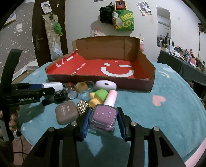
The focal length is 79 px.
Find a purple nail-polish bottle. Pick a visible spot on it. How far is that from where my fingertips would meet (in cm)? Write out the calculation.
Where the fingertips would meet: at (104, 110), depth ≈ 12.9 cm
Purple nail-polish bottle: at (103, 116), depth ≈ 9.7 cm
Forward = object depth − fingertip depth = 9.7 − 12.9 = -3.2 cm
Right of the fingertips ≈ 0.0 cm
Down from the fingertips ≈ -0.2 cm
Total distance = √(forward² + right² + down²) = √((-3.2)² + 0.0² + (-0.2)²) = 3.2 cm
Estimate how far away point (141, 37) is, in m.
0.993
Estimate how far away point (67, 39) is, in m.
1.266
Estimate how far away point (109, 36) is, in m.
0.338
